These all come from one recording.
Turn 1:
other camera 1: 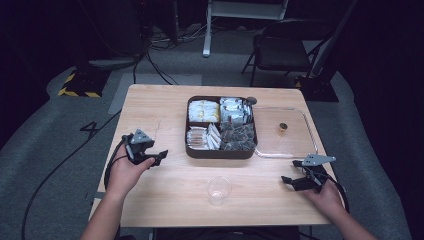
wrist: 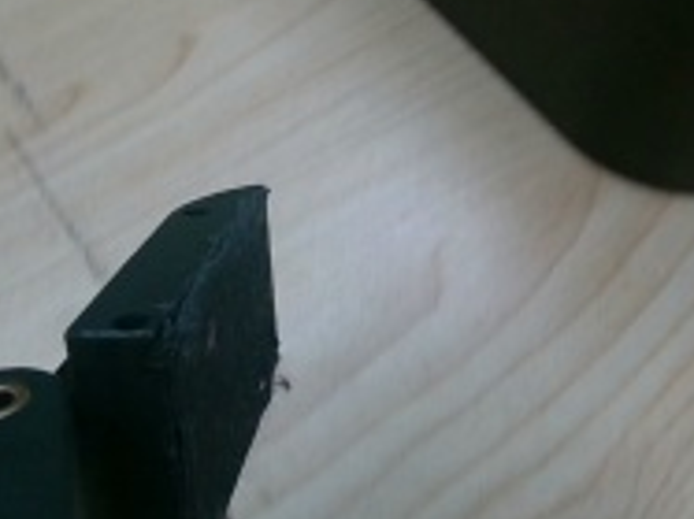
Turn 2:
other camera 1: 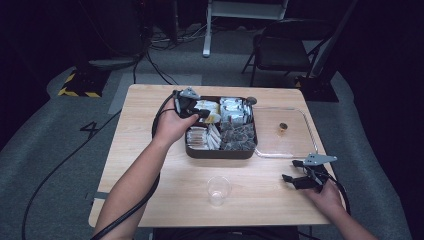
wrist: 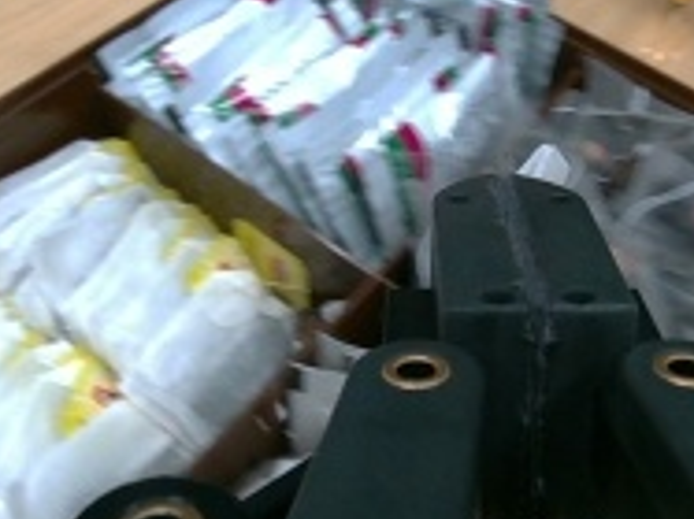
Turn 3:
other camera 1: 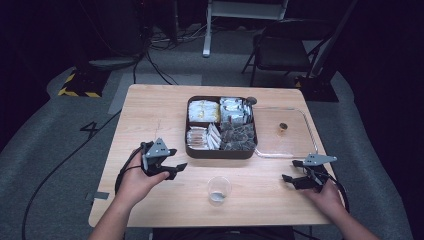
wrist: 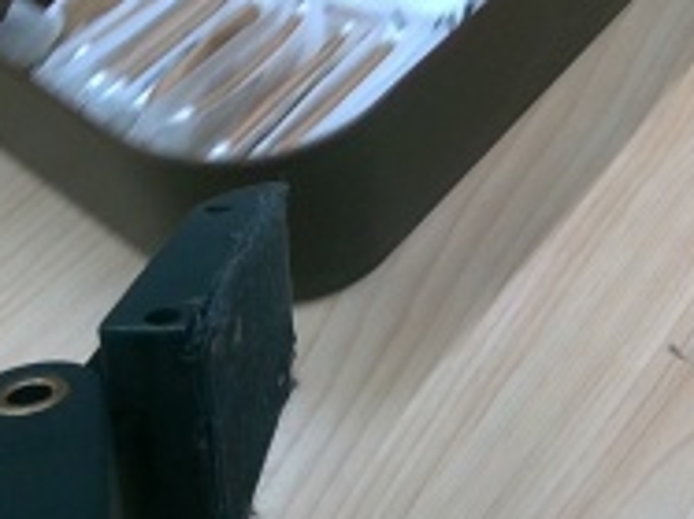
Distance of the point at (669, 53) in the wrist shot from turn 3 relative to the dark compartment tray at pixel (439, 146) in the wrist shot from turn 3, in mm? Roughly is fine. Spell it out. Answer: One hundred eight millimetres.
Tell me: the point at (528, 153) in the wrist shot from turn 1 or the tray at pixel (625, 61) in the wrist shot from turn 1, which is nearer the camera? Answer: The tray at pixel (625, 61) in the wrist shot from turn 1.
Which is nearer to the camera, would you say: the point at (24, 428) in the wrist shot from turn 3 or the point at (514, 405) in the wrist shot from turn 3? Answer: The point at (24, 428) in the wrist shot from turn 3.
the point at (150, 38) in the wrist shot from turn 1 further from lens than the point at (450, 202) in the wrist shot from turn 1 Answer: Yes.
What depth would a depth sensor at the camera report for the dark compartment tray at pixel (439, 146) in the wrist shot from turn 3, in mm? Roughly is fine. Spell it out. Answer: Two hundred nineteen millimetres.
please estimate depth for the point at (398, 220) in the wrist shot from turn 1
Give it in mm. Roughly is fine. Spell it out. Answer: One hundred ninety-nine millimetres.
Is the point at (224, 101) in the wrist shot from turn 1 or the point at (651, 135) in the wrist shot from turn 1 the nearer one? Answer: The point at (651, 135) in the wrist shot from turn 1.
